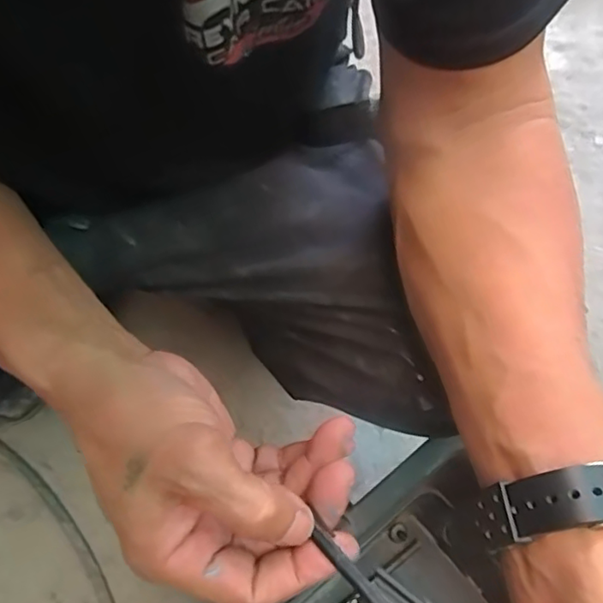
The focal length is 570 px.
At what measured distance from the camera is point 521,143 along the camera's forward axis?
0.261m

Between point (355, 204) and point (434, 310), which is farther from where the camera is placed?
point (355, 204)

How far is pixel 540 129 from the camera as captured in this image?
0.265m

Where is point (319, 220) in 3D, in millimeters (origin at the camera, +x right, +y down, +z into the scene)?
(11, -47, 361)

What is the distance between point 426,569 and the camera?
0.557 m

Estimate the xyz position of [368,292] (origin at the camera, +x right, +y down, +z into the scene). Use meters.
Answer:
(0.038, -0.003, 0.326)

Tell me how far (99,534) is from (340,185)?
17.84 inches

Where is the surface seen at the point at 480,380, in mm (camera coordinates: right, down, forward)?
(74, 34, 230)

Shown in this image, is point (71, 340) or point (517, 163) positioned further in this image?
point (517, 163)

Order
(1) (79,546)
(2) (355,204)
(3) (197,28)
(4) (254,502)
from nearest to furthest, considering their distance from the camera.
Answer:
(4) (254,502), (3) (197,28), (2) (355,204), (1) (79,546)

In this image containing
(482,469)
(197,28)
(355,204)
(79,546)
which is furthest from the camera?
(79,546)

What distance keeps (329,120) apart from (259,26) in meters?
0.132

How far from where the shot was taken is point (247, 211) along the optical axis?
0.372m

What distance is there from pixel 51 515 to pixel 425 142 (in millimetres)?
537

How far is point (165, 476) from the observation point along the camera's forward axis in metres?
0.198

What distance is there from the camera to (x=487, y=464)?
0.731ft

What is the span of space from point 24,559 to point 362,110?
21.55 inches

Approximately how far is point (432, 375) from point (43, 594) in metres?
0.497

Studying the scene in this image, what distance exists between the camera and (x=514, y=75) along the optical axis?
0.830ft

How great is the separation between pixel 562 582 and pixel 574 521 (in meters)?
0.021

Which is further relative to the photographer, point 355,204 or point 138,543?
point 355,204

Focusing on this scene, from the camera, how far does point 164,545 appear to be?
206 mm

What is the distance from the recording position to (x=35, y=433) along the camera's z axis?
0.623 metres
